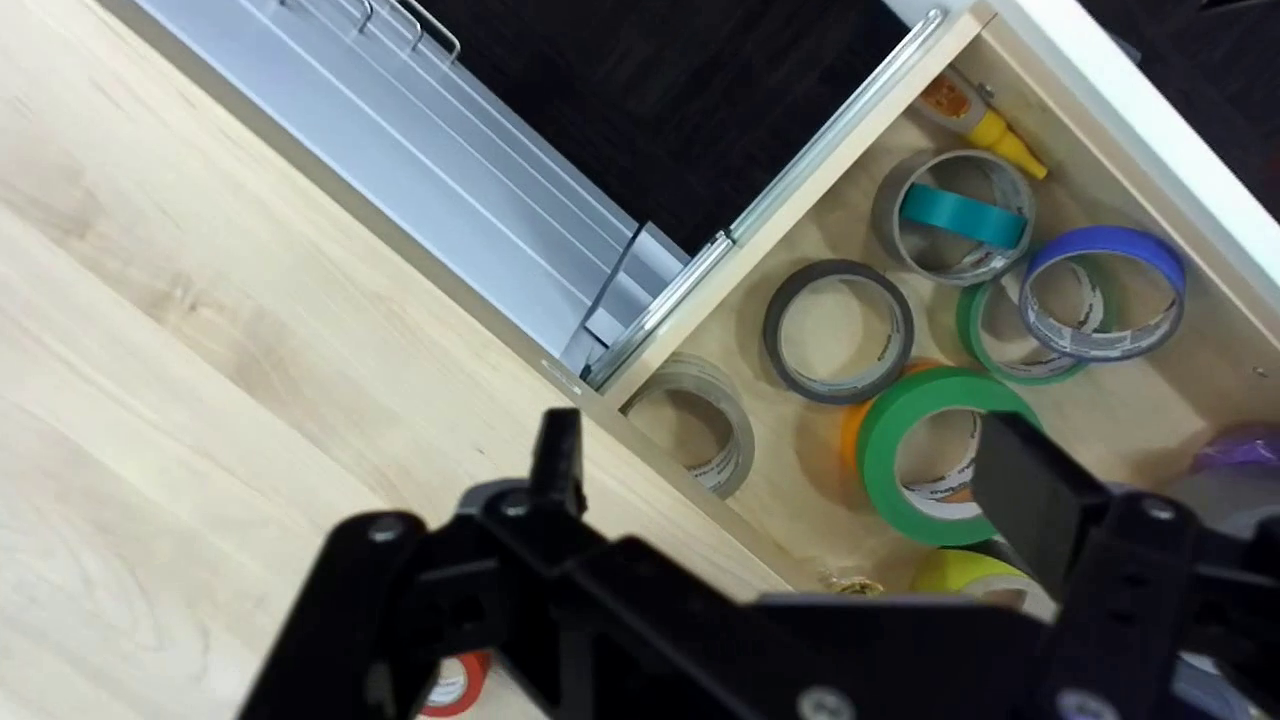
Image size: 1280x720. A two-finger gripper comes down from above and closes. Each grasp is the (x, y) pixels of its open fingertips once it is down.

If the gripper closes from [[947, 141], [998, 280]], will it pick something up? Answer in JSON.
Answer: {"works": true}

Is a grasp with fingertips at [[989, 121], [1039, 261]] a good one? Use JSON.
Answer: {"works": false, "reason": "slips"}

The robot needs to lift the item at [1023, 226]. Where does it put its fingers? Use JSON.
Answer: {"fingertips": [[935, 291], [983, 141]]}

